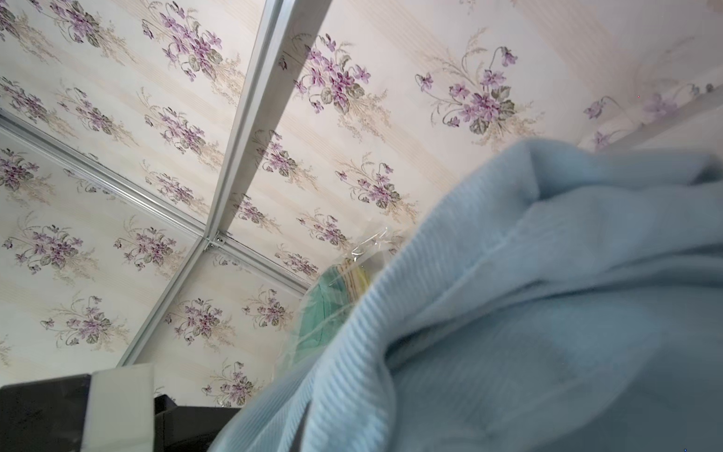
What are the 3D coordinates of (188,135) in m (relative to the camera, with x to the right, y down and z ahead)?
(-0.361, -0.174, 0.642)

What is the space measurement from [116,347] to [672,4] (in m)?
1.084

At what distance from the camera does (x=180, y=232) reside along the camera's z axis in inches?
34.98

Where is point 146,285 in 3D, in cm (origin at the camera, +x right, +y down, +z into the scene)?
(-57.6, 15.0, 80.4)

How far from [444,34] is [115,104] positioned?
25.92 inches

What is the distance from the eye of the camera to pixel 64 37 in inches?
21.50

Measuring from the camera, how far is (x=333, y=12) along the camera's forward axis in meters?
0.391

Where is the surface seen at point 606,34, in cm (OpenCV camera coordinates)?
(24.1, -17.5, 32.9)

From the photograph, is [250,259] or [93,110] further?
[250,259]

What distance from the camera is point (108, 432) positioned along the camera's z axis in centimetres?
10.7

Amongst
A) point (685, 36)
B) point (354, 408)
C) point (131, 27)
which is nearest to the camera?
point (354, 408)

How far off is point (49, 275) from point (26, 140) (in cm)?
33.2

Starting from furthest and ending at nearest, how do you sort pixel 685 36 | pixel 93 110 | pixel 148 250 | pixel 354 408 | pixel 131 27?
pixel 148 250 → pixel 93 110 → pixel 131 27 → pixel 685 36 → pixel 354 408

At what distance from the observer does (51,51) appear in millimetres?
576

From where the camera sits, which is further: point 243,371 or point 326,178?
point 243,371

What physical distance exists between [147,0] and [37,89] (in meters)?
0.456

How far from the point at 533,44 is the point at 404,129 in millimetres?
180

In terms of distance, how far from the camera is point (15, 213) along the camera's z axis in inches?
28.14

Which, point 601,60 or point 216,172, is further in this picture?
point 216,172

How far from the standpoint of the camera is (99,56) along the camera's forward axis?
21.75 inches

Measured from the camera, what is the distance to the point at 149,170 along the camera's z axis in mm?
773

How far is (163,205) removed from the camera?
2.832 ft

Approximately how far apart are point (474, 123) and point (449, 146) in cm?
4.8
